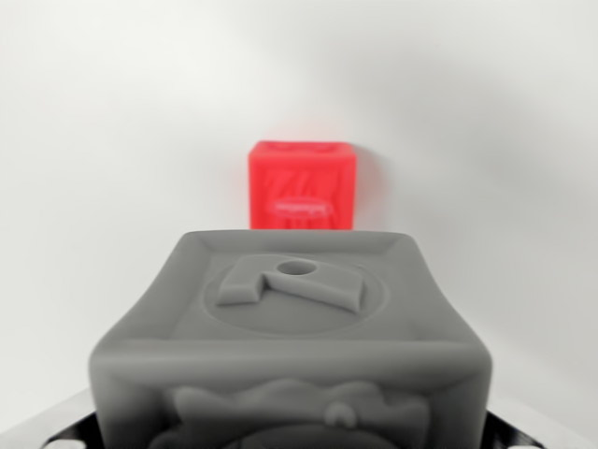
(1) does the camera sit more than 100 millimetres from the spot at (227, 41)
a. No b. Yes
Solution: b.
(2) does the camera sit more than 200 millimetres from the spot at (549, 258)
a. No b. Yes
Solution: b.
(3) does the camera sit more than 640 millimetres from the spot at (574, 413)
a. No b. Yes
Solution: a.
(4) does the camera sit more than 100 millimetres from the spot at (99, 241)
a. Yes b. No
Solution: a.
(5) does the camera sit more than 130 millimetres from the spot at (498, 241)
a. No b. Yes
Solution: b.
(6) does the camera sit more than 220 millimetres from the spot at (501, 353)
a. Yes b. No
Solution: a.
